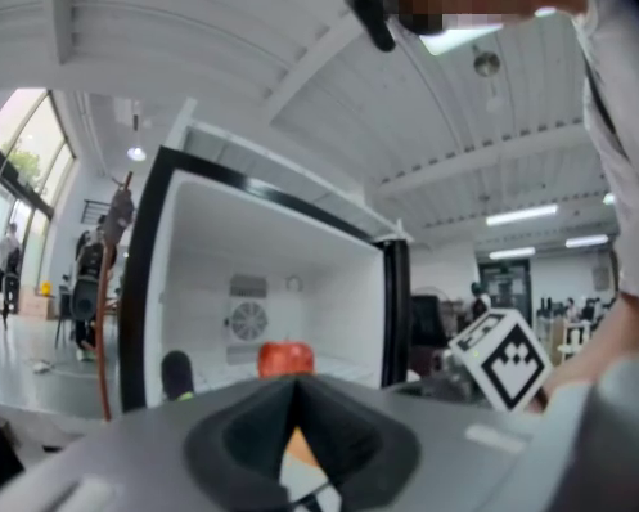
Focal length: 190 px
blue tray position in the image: not in frame
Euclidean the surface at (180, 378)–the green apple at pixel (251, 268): not in frame
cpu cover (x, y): not in this picture
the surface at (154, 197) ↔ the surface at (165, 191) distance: 0.011 meters
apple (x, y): (286, 360)
